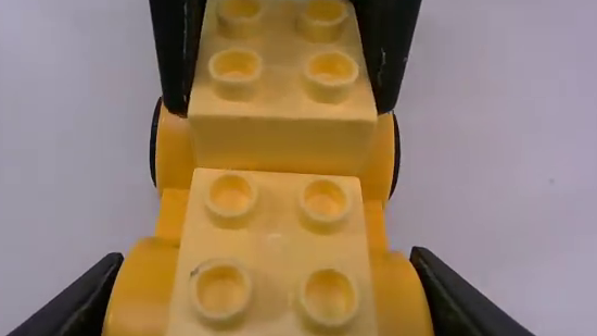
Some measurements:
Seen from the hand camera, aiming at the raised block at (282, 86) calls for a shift up.
